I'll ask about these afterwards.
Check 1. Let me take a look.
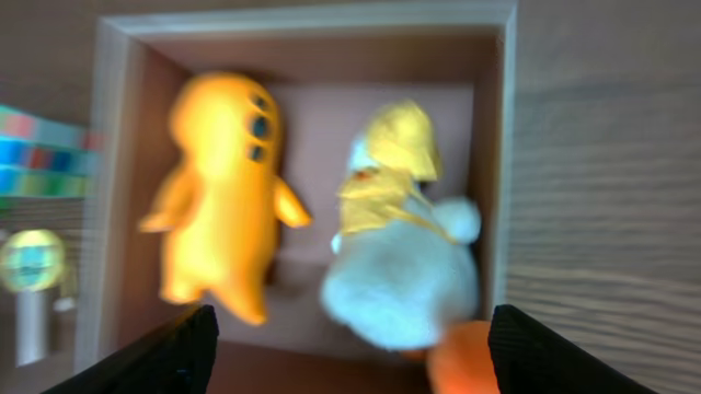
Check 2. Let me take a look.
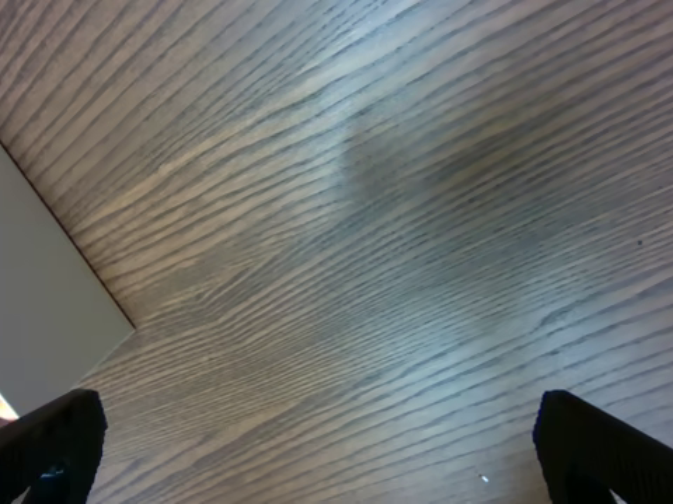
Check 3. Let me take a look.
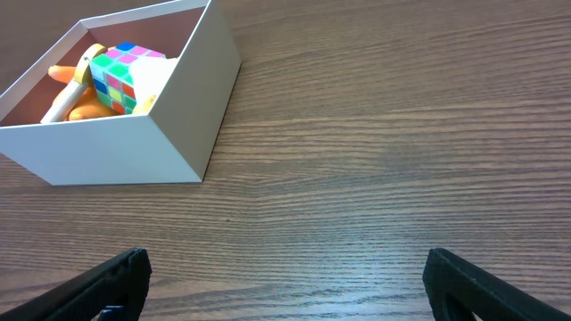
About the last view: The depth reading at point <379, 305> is 18.1 centimetres.
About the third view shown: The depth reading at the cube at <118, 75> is 27.8 centimetres.
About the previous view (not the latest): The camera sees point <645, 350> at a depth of 23.3 centimetres.
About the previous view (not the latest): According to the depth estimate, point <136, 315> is 28.5 centimetres from the camera.
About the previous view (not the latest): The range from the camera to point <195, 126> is 23.2 centimetres.
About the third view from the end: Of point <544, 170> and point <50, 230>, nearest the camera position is point <544, 170>.
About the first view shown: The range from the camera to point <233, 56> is 20.4 centimetres.
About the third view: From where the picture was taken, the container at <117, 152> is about 25.0 centimetres away.
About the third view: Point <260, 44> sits 40.5 centimetres from the camera.
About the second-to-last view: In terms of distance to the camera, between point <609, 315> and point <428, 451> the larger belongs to point <428, 451>.
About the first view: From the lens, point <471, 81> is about 22.6 centimetres away.
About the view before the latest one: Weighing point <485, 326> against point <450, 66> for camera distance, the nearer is point <450, 66>.
